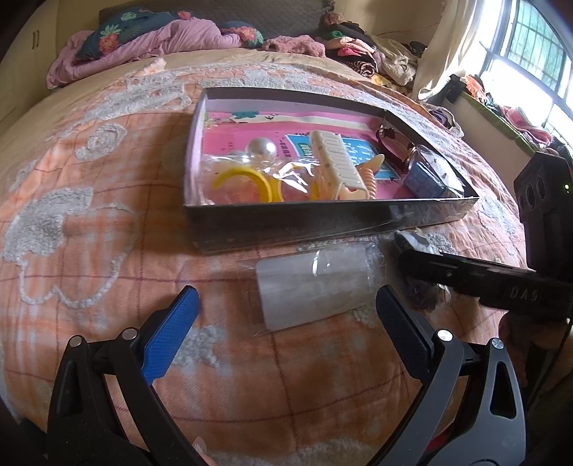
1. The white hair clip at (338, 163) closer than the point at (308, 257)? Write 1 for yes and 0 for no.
0
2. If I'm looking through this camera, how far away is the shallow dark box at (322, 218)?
13.0 cm
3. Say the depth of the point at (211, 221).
10.9 cm
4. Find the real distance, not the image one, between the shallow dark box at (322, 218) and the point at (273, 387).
9.9 cm
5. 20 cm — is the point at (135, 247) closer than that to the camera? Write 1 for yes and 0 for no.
1
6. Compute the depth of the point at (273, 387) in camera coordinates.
9.1 cm
